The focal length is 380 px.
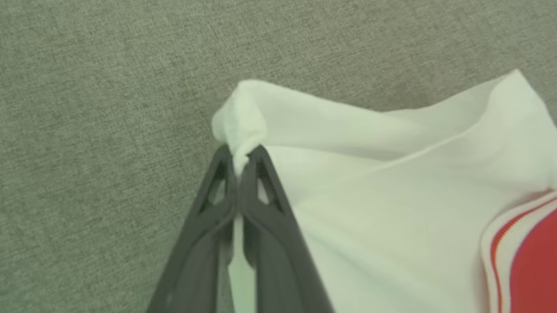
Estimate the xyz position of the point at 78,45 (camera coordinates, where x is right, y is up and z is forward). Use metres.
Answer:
(-0.080, 0.044, 0.141)

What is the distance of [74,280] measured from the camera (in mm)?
123

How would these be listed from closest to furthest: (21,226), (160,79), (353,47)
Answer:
(21,226) < (160,79) < (353,47)

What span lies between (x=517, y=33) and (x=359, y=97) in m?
0.133

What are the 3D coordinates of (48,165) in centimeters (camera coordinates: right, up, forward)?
(-8.1, -0.4, 12.7)

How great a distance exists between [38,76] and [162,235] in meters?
0.076

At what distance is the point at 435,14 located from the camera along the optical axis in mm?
221

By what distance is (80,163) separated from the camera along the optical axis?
0.131 m

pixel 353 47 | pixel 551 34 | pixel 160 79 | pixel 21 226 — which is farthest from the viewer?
pixel 551 34

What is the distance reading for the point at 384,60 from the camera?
197mm

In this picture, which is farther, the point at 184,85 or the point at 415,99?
the point at 415,99

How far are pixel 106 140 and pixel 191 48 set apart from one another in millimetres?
54

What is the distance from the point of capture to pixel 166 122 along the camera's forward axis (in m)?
0.146

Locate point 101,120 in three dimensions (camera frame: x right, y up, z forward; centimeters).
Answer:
(-6.7, 1.3, 13.7)

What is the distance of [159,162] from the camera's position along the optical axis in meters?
0.142

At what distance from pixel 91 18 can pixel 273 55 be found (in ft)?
0.263

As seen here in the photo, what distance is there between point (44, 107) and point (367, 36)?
15.4 centimetres

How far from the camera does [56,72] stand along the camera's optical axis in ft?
0.443

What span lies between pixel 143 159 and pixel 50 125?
0.036 m

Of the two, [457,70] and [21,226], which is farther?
[457,70]

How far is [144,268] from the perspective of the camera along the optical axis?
13.2cm

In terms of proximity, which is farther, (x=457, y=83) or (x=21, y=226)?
(x=457, y=83)

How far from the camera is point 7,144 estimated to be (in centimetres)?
12.3
